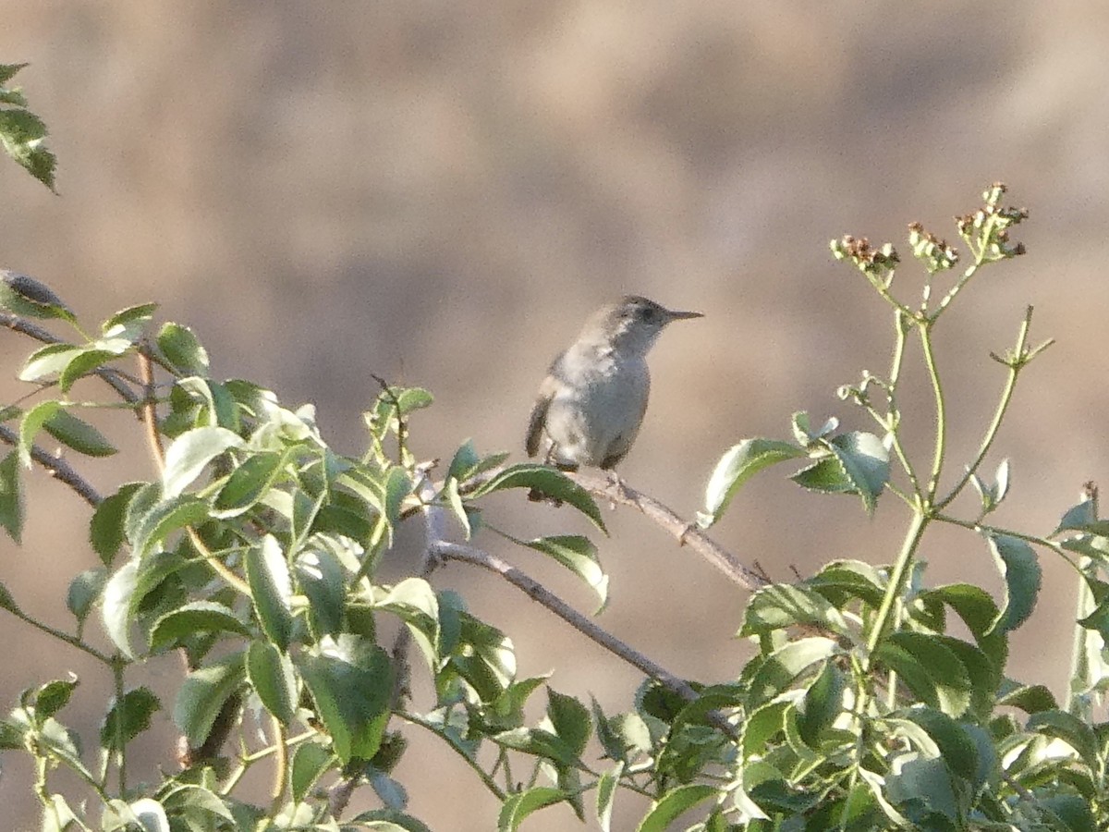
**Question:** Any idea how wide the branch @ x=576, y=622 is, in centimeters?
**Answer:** 0.7 cm

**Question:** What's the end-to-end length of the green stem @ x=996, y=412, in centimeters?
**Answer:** 9.2 cm

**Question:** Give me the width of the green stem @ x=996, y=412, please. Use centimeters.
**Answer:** 0.4 cm

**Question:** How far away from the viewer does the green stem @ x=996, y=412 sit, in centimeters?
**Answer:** 104.2 cm

